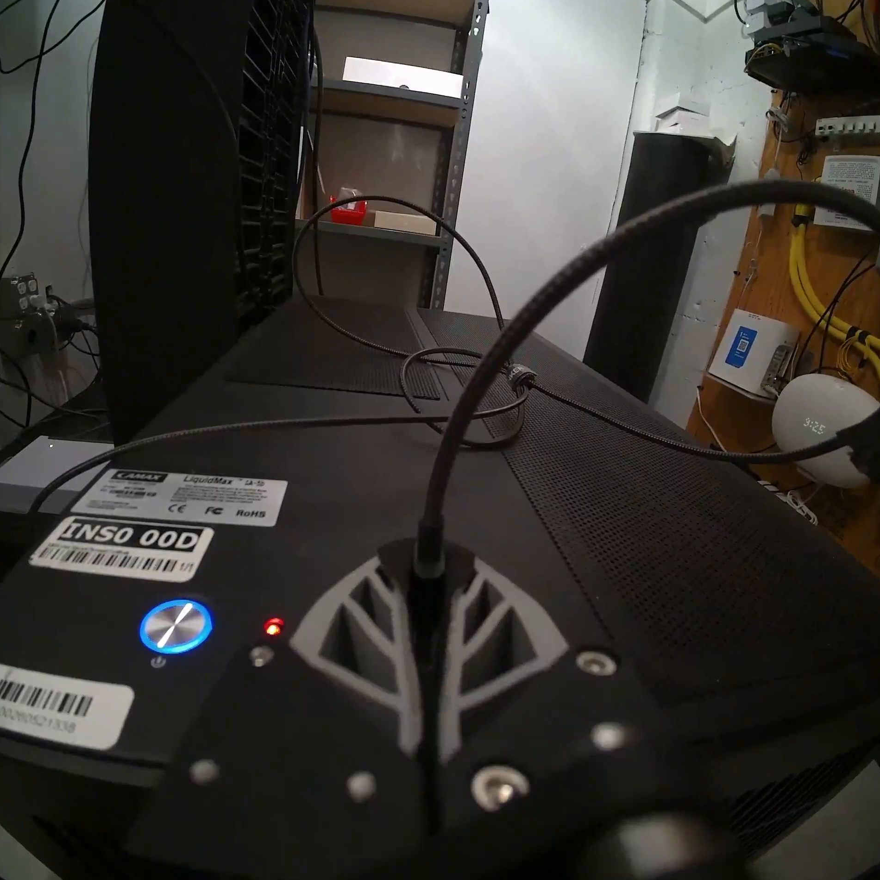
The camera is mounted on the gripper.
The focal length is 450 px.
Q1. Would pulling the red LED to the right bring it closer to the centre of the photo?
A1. yes

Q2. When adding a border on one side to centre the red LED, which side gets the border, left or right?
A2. left

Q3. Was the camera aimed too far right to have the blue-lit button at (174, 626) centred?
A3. yes

